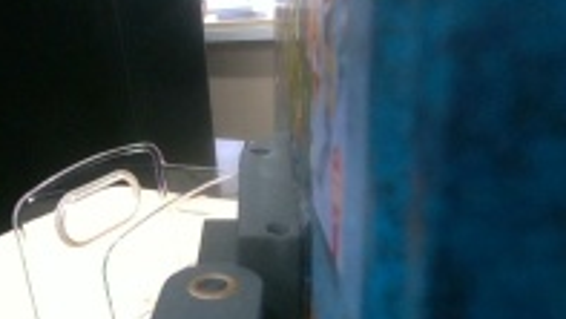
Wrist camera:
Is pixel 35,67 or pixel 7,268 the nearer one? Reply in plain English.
Of pixel 35,67 and pixel 7,268, the lower depth value goes to pixel 7,268.
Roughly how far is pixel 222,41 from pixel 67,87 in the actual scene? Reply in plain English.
Pixel 222,41 and pixel 67,87 are 0.57 m apart.
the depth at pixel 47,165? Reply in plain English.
The distance from the camera to pixel 47,165 is 1.72 m.
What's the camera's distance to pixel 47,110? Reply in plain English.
The camera sees pixel 47,110 at a depth of 1.70 m.
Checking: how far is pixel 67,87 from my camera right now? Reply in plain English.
Pixel 67,87 is at a depth of 1.75 m.
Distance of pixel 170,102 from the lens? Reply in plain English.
In this image, the depth of pixel 170,102 is roughly 1.92 m.
